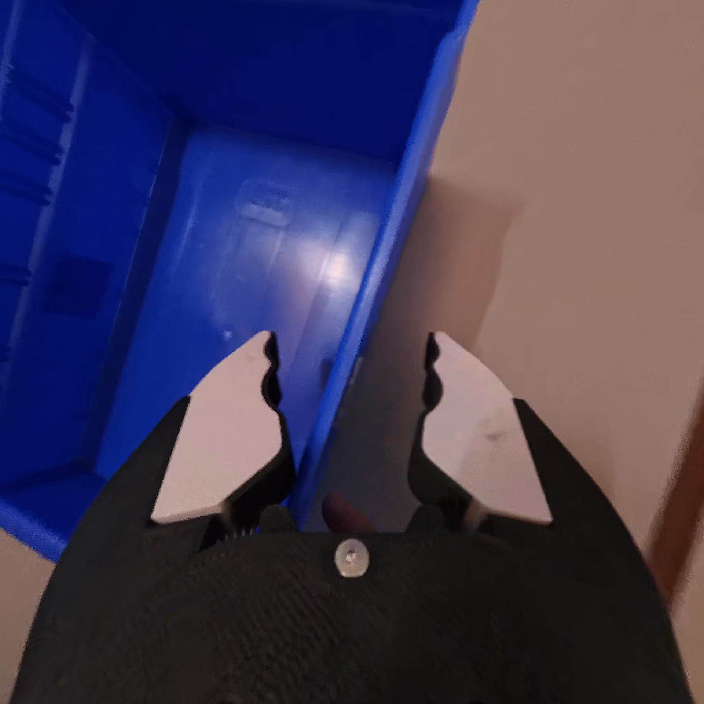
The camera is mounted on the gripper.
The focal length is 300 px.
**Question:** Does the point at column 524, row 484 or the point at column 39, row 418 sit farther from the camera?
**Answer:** The point at column 39, row 418.

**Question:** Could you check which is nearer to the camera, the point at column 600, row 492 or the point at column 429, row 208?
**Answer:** The point at column 600, row 492.

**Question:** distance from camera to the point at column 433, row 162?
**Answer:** About 0.170m.

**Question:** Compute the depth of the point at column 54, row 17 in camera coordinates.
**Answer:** About 0.144m.

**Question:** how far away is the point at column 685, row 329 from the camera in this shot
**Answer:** About 0.146m.

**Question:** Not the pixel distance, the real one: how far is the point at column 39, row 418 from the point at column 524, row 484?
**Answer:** About 0.277m.

